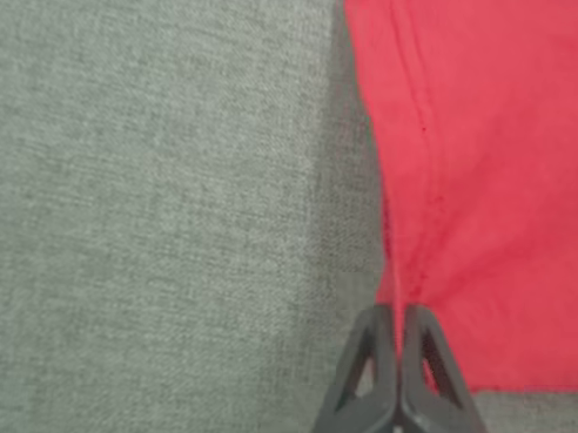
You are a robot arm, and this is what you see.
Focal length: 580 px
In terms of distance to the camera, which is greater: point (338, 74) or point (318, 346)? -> Point (338, 74).
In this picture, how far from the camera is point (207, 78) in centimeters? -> 13.6 centimetres.
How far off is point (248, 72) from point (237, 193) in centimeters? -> 3.1 centimetres.
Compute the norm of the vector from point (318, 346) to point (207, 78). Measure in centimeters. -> 6.5 centimetres.
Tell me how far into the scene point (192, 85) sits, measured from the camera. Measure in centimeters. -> 13.4 centimetres.
